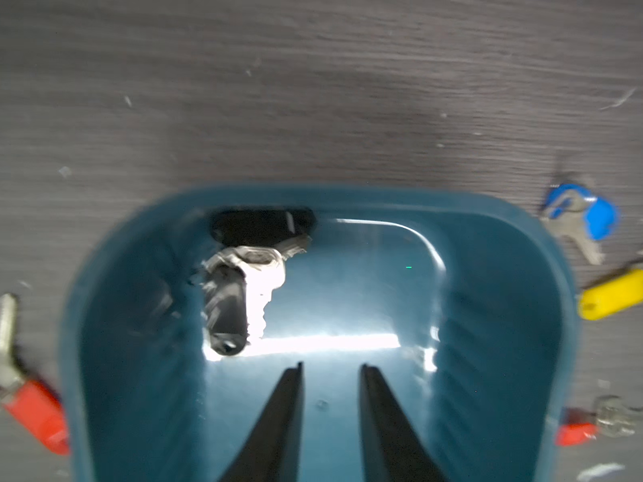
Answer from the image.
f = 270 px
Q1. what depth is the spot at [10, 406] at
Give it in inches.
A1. 5.6

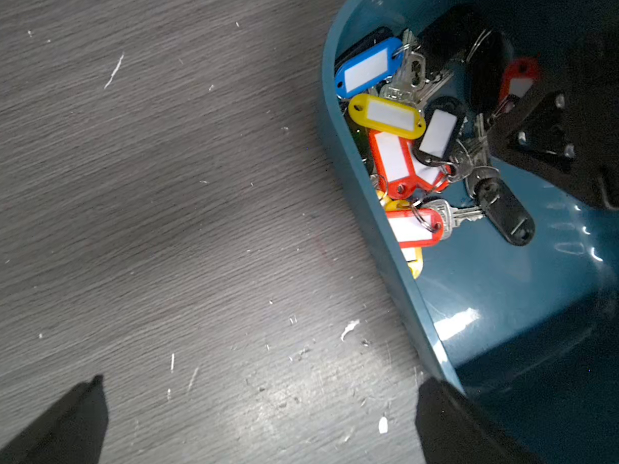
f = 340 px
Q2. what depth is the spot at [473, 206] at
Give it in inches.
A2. 9.5

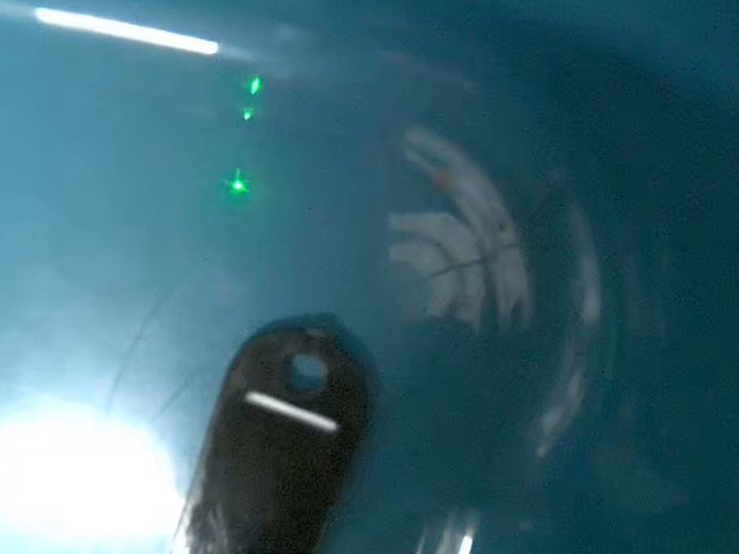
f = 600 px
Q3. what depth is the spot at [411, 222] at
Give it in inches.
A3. 3.3

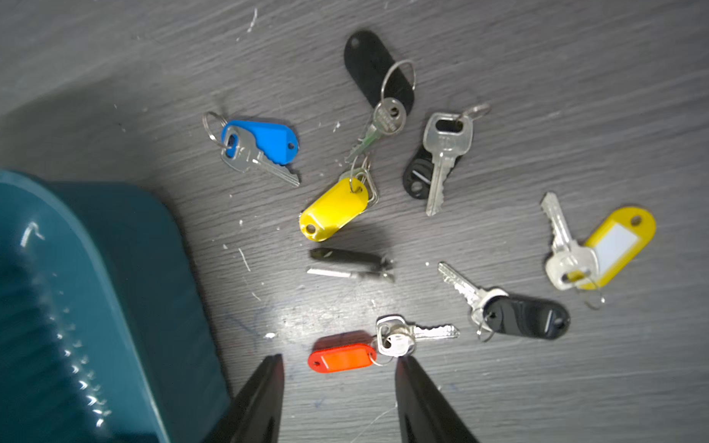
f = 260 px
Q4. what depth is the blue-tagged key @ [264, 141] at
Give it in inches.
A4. 6.2

